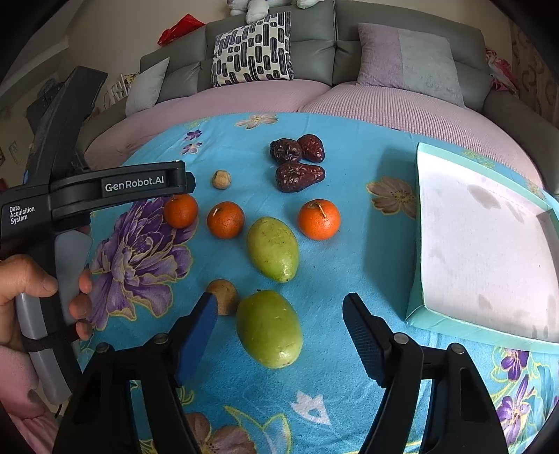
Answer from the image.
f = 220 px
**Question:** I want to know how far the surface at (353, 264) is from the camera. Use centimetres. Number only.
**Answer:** 15.9

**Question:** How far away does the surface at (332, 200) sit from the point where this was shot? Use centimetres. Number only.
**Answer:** 20.9

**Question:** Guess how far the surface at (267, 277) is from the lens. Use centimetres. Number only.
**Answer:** 15.6

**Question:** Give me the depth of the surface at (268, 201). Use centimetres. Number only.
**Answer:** 22.0

